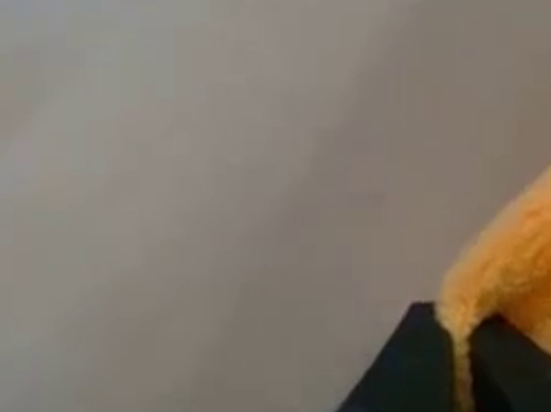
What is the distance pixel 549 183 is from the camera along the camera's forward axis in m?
0.099

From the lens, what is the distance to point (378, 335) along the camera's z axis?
9.4cm

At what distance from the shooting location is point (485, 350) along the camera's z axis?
3.38 inches

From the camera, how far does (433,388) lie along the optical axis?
76 millimetres

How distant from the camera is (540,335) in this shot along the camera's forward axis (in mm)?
96

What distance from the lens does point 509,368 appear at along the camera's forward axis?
0.263 ft

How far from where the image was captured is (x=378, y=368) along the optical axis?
8.2 cm

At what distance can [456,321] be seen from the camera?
9.3 cm
